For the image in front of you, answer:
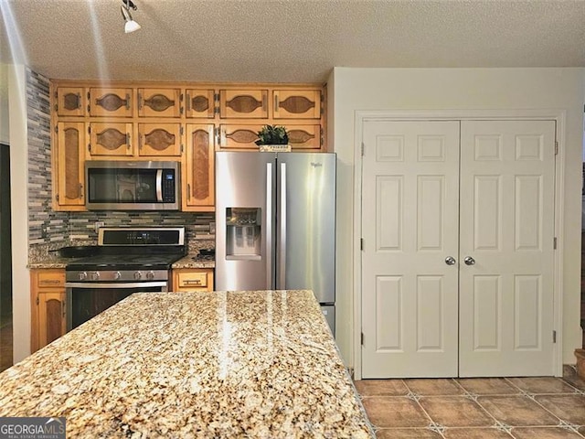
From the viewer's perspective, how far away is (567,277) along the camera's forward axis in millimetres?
3031

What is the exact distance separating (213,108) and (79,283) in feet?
5.87

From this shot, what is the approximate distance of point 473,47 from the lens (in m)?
2.58

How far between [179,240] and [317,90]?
6.08 feet

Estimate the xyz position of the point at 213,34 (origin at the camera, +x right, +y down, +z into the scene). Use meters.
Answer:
(-0.50, -1.17, 2.38)

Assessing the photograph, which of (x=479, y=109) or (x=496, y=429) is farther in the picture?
(x=479, y=109)

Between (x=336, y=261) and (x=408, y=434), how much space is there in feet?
4.16

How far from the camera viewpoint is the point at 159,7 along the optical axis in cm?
206

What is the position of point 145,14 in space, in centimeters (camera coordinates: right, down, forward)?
(-82, -115, 213)

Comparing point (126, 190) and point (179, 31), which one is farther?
point (126, 190)

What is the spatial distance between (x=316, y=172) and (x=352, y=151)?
0.41 meters

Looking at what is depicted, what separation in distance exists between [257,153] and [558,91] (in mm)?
2421

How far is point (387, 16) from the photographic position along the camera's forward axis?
215cm

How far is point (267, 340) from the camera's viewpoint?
1150 mm

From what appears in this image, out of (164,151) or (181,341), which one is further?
(164,151)

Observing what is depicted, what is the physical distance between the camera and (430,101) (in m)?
3.00

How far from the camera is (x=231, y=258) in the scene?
2.81 meters

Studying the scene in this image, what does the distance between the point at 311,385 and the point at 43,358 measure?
74 cm

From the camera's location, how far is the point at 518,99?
298cm

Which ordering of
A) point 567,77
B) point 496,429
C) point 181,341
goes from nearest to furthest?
point 181,341 → point 496,429 → point 567,77

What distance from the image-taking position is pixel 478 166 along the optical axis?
299 cm

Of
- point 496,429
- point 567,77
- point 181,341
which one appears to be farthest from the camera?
point 567,77

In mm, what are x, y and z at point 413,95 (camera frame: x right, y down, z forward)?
(960, -982, 3000)
